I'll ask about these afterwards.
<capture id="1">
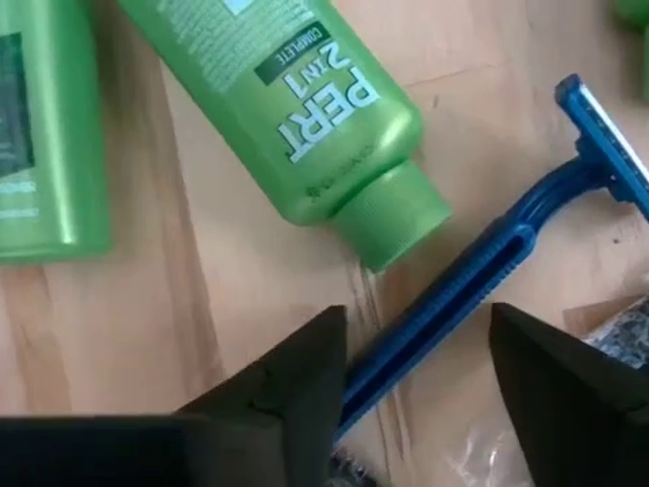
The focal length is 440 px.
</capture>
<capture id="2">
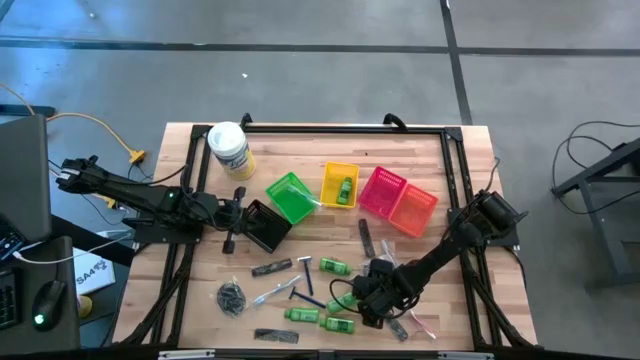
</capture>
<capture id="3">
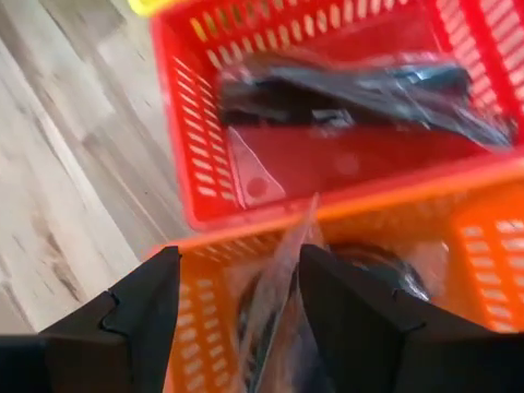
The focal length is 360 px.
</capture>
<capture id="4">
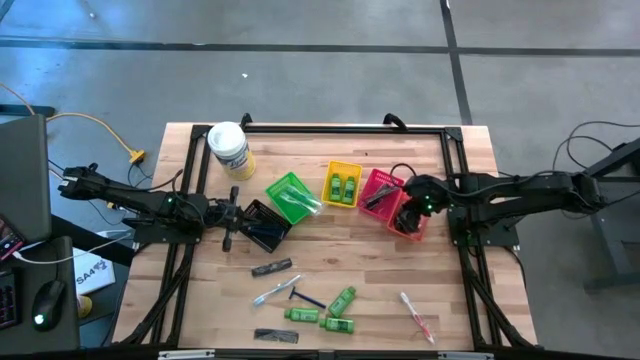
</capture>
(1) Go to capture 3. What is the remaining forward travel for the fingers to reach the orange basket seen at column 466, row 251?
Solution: approx. 4.9 cm
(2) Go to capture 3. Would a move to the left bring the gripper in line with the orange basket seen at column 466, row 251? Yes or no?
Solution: no
